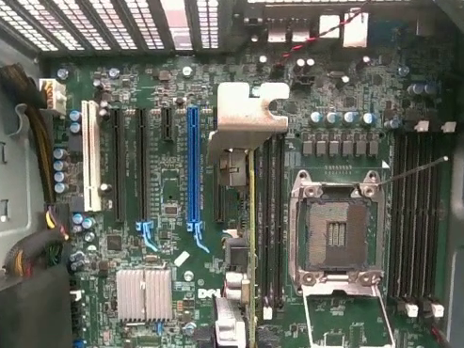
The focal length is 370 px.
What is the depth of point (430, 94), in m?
0.289
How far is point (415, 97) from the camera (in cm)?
29.0
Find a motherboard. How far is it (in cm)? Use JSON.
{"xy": [161, 203], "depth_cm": 30.2}
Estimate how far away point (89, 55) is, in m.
0.293
